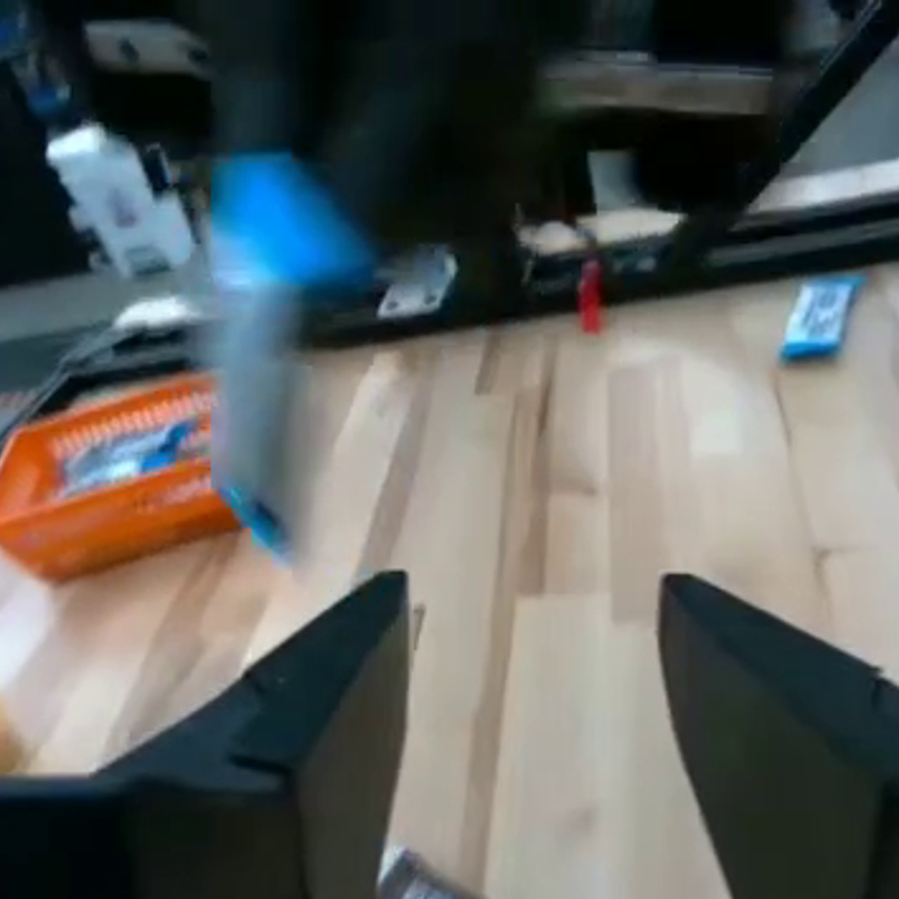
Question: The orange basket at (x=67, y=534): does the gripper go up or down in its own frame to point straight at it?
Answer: Move down.

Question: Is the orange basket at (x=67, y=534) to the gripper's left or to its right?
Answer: From what I can see, left.

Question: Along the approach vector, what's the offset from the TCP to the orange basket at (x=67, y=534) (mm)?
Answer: About 319 millimetres.

